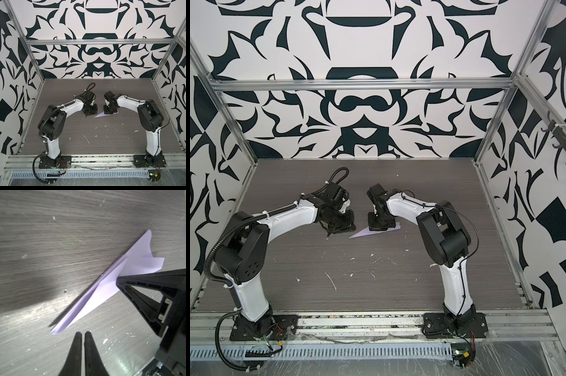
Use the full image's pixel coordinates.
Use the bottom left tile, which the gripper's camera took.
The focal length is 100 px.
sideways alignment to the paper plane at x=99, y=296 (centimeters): 2.7 to the right
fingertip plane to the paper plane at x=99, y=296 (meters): 0.063
